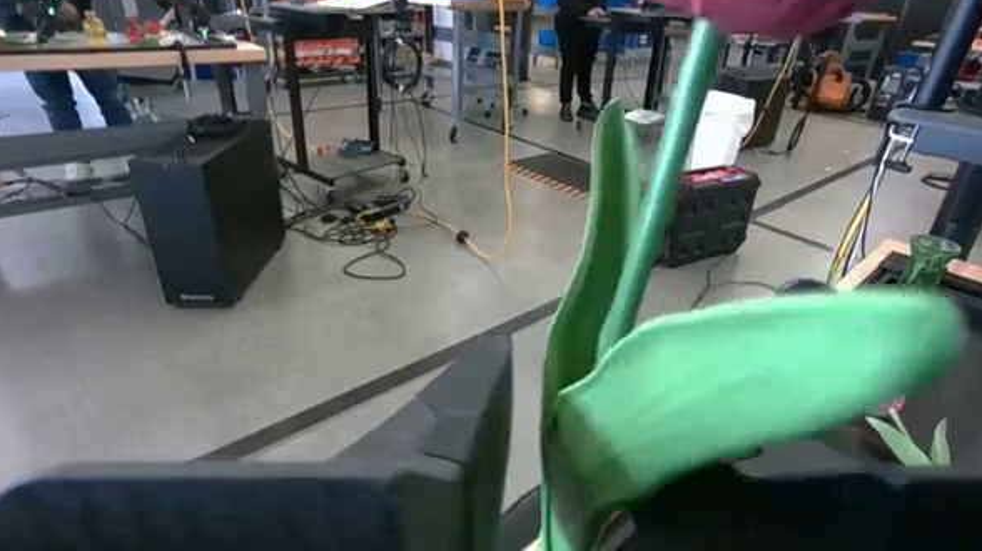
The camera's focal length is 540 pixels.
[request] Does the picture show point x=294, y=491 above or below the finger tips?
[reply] below
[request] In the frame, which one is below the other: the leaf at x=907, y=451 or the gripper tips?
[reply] the leaf at x=907, y=451
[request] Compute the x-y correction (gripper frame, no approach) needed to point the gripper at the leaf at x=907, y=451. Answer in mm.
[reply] 276 right, then 209 down
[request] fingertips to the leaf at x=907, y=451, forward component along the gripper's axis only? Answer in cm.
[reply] 21.8
